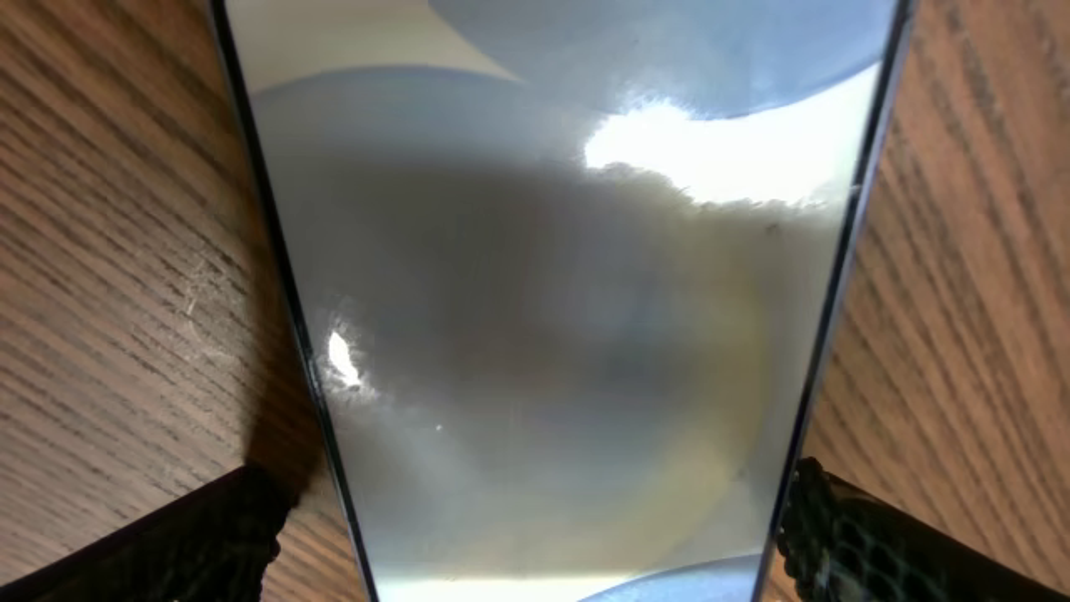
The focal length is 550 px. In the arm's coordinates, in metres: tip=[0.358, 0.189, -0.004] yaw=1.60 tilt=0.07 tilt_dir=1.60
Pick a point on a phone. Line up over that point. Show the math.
Phone: pixel (562, 174)
Spot straight below the gripper: (530, 488)
Gap right in the picture ~ 0.004 m
Gap up in the picture ~ 0.056 m
Picture right, in the arm's axes = (cos(yaw), sin(yaw)) = (cos(1.60), sin(1.60)) = (-0.029, 1.000)
Picture up, in the arm's axes = (-sin(yaw), cos(yaw)) = (-1.000, -0.029)
Move = gap right * picture right + gap up * picture up = 0.004 * (-0.029, 1.000) + 0.056 * (-1.000, -0.029) = (-0.056, 0.002) m
Goal = tip + move = (0.358, 0.189) + (-0.056, 0.002) = (0.302, 0.191) m
Distance to move = sqrt((-0.056)**2 + 0.002**2) = 0.056 m
Lined up to begin with (within 0.02 m)? 0.056 >= 0.02, so no
